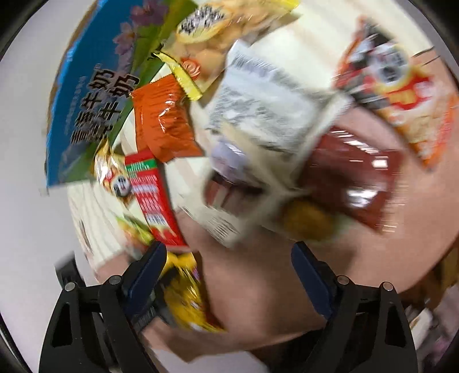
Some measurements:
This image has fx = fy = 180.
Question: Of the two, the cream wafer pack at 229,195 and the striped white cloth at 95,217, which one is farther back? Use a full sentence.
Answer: As for the cream wafer pack at 229,195 and the striped white cloth at 95,217, the farther away is the striped white cloth.

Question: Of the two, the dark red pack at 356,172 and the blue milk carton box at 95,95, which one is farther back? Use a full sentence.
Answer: As for the dark red pack at 356,172 and the blue milk carton box at 95,95, the farther away is the blue milk carton box.

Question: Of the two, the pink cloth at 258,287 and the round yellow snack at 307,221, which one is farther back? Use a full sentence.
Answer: As for the pink cloth at 258,287 and the round yellow snack at 307,221, the farther away is the pink cloth.

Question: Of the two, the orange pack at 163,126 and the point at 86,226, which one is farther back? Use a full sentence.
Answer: As for the orange pack at 163,126 and the point at 86,226, the farther away is the point at 86,226.

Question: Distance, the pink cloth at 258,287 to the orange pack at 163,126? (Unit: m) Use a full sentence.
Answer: The real-world distance between the pink cloth at 258,287 and the orange pack at 163,126 is approximately 0.197 m.

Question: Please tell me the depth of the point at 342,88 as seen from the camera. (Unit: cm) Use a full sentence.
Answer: The z-distance from the camera to the point at 342,88 is 9.0 cm.

